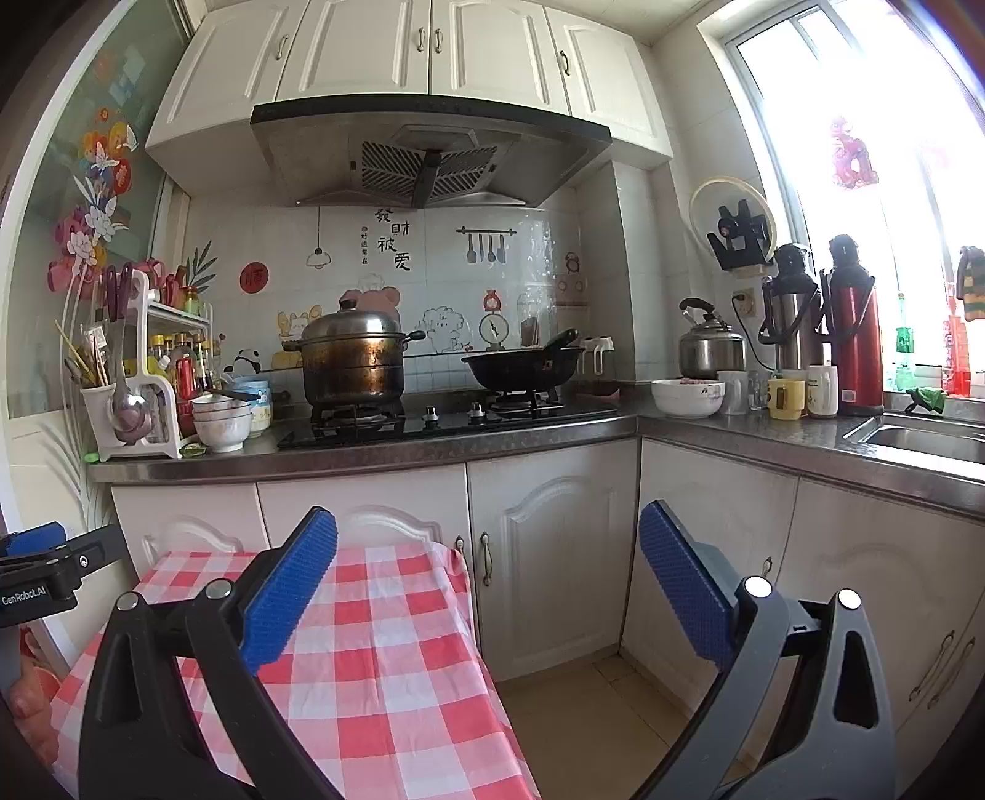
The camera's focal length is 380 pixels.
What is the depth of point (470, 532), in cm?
72.3
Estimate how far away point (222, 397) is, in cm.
61.1
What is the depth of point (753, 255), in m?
0.828
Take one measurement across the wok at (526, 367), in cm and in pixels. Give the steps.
Physical size ≈ 26.6 cm
Endpoints: (477, 380), (580, 353)
Apparent size = √((580 - 477)² + (380 - 353)²) = 106 px
